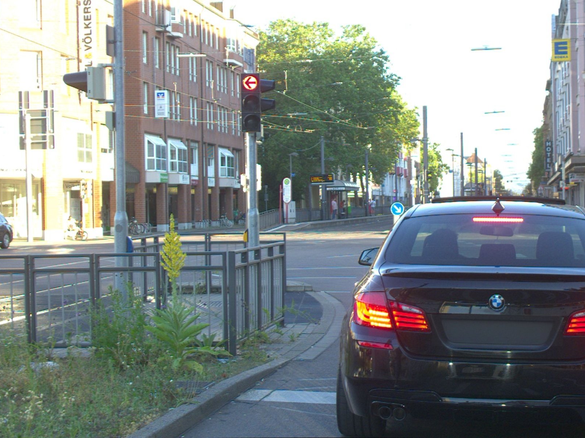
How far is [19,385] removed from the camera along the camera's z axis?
970cm

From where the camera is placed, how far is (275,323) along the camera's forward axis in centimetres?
1272

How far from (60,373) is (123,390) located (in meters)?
1.43

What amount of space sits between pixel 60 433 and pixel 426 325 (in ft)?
8.28

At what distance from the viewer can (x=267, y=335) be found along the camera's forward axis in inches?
468

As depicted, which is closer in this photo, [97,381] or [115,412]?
[115,412]

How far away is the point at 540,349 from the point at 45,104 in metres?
60.7

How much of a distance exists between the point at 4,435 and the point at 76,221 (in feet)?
195

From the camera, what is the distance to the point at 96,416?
7.94 m

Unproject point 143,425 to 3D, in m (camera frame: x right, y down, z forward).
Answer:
(-0.94, 1.30, 7.94)

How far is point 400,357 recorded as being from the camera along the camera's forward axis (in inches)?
263

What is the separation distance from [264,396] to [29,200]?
2456 inches

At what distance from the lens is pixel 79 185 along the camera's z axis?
7396cm

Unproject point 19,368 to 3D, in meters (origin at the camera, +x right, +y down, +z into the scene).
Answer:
(-2.10, 1.14, 9.65)

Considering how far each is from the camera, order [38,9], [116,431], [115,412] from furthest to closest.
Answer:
[38,9] → [115,412] → [116,431]

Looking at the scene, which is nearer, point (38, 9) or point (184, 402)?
point (184, 402)

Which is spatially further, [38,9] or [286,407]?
[38,9]

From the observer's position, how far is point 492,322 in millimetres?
6529

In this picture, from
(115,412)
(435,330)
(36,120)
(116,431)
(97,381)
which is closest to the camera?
(435,330)

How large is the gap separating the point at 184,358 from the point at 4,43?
2223 inches

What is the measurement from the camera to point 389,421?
22.1 feet

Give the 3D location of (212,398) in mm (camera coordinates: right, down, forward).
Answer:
(-557, 1236, 8690)

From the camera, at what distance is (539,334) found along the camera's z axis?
6.54 meters
